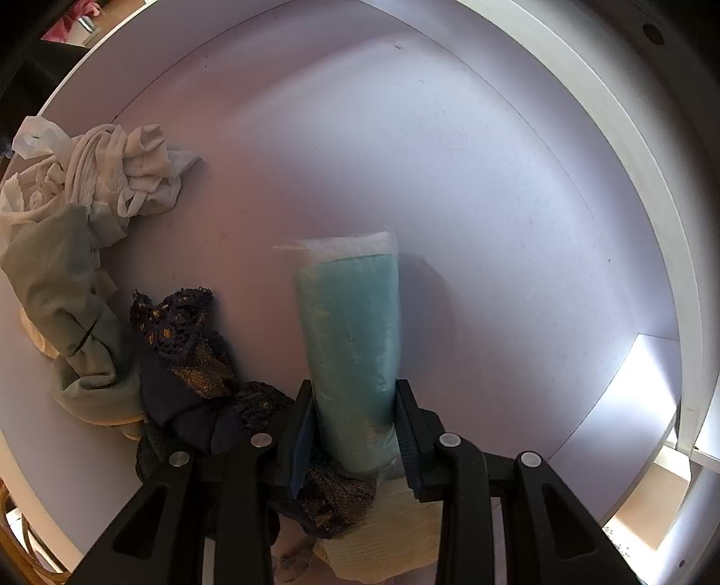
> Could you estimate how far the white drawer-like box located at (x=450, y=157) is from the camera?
12.9 cm.
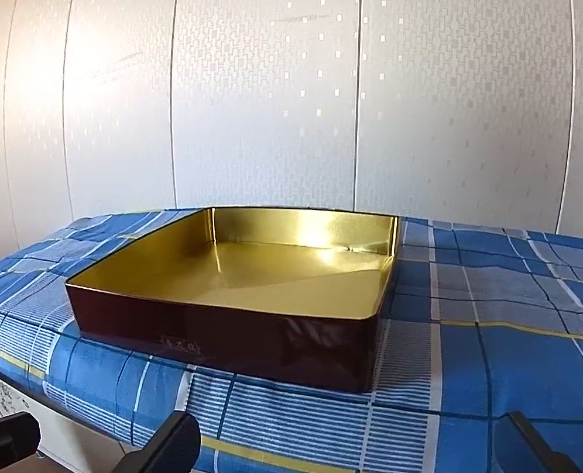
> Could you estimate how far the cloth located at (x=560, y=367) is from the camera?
21.0 cm.
